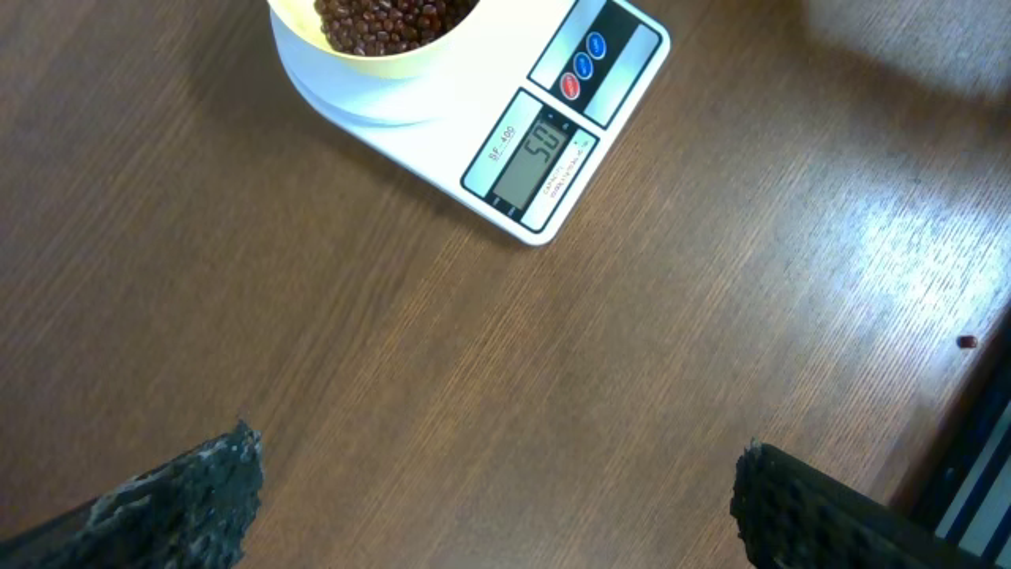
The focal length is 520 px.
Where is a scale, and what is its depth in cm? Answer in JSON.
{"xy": [503, 127], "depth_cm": 29.4}
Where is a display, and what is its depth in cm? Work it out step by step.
Position in the image: (542, 144)
Endpoints: (506, 202), (553, 127)
Span in the image = √((553 − 506)² + (202 − 127)²) = 89 px
True span ≈ 5.2 cm
Depth = focal length × true span / span in the image = 520 × 5.2 / 89 = 30.4 cm
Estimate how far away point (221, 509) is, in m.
0.083
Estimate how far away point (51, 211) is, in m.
0.322
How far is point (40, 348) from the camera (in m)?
0.315
